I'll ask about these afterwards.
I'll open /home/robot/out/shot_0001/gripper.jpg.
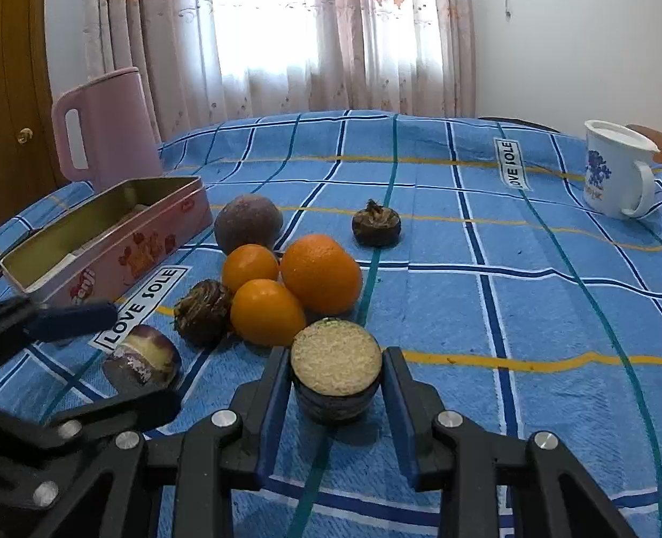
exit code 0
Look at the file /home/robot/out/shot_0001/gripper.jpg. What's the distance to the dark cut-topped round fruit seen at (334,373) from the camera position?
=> Close to 108 mm.
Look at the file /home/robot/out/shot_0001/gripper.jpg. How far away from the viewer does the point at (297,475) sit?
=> About 109 mm from the camera.
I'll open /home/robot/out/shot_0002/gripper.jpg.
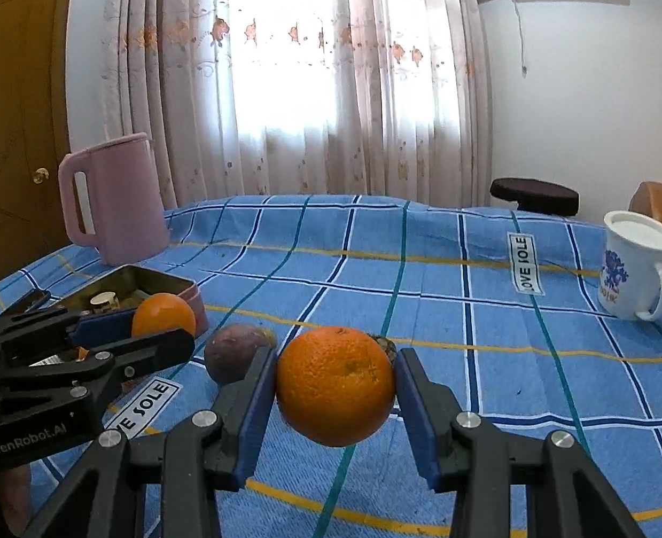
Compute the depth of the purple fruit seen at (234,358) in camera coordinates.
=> About 207 mm from the camera.
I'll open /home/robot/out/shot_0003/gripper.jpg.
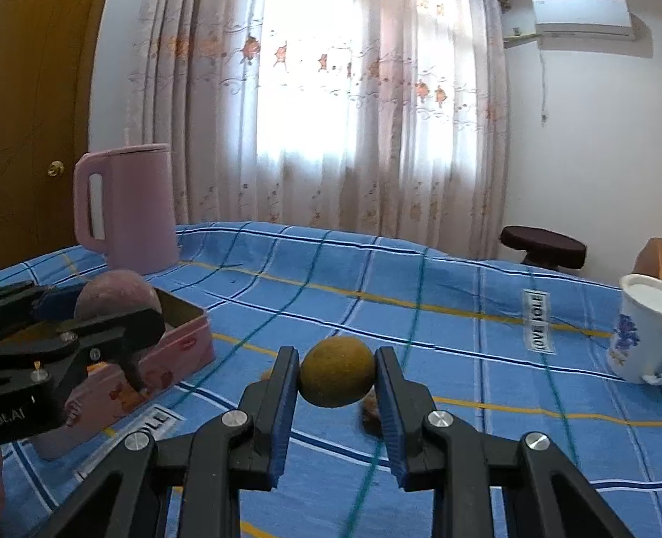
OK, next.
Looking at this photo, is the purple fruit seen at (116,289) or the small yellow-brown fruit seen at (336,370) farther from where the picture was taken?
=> The purple fruit lies farther out.
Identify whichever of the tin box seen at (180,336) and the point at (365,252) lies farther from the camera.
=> The point at (365,252) is further.
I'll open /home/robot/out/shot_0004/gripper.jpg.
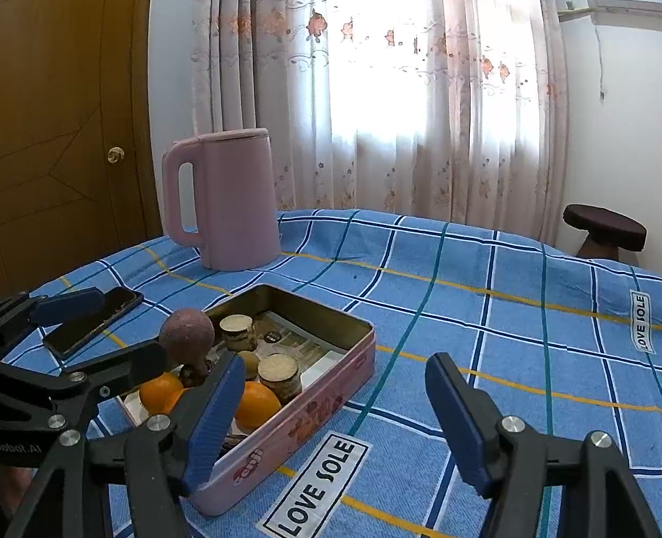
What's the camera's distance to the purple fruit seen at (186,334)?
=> I'd estimate 238 mm.
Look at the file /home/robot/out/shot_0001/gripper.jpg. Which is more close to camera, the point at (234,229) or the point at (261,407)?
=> The point at (261,407), by the look of it.
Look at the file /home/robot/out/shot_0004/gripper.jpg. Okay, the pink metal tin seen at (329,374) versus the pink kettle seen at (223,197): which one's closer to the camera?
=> Pretty sure it's the pink metal tin.
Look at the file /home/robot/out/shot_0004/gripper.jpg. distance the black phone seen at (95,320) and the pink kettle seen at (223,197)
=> Approximately 257 mm.
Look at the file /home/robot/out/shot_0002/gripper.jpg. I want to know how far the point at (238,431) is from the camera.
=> About 73 mm from the camera.
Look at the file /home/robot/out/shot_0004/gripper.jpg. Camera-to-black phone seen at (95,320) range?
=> It's about 350 mm away.
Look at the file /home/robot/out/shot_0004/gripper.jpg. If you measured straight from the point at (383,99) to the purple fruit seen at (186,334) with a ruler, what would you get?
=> Around 1279 mm.
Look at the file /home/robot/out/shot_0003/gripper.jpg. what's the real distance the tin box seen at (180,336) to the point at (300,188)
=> About 1192 mm.
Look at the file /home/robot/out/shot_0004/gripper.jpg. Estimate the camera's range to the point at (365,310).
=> It's roughly 383 mm from the lens.
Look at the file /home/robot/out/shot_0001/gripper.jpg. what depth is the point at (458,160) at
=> Maybe 387 mm.
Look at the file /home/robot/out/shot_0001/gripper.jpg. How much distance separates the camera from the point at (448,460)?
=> Depth: 67 mm.
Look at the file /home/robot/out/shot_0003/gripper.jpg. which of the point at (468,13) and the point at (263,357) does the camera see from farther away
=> The point at (468,13) is more distant.
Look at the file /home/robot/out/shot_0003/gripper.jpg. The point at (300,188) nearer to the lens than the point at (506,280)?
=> no
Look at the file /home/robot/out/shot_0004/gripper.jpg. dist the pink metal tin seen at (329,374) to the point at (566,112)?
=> Best guess: 2549 mm.
